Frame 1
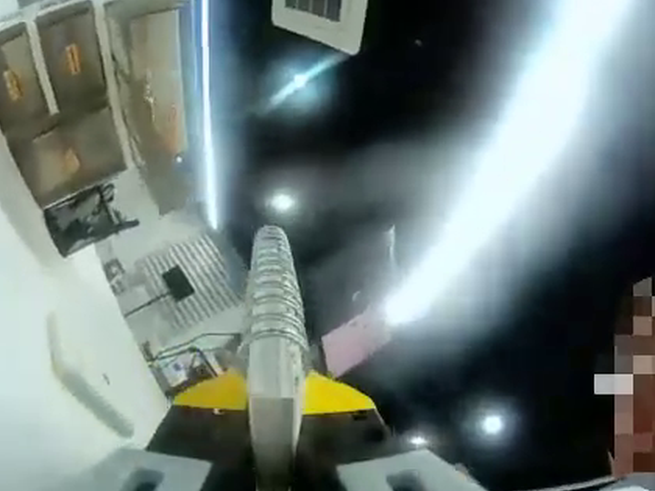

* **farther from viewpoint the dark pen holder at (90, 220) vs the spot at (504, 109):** spot at (504, 109)
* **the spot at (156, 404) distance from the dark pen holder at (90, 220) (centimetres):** 37.1
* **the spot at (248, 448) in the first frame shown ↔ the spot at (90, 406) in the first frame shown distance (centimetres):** 22.2
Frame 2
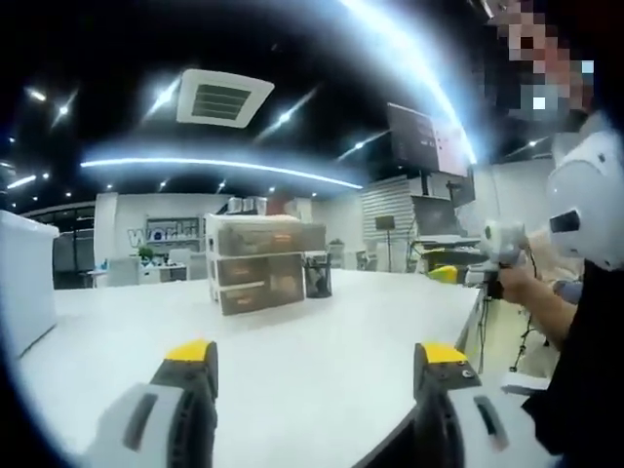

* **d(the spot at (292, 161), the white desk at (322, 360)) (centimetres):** 404.8
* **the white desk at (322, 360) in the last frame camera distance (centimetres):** 25.3
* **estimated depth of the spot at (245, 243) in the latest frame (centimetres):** 37.7
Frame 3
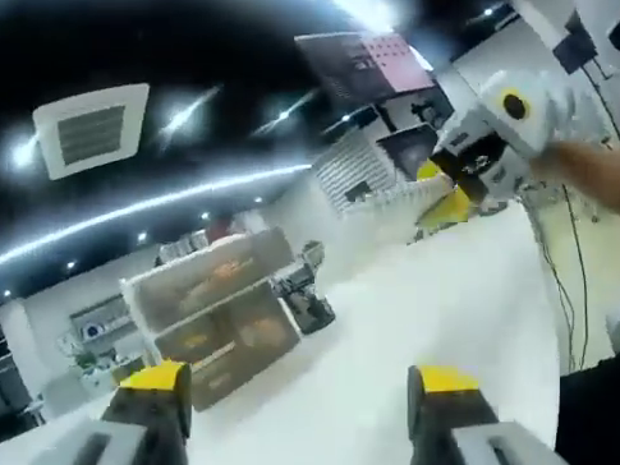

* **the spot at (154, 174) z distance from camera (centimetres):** 301.8
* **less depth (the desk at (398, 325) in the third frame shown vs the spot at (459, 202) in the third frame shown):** spot at (459, 202) in the third frame shown
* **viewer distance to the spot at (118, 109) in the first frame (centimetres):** 29.2
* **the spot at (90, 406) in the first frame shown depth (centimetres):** 18.9
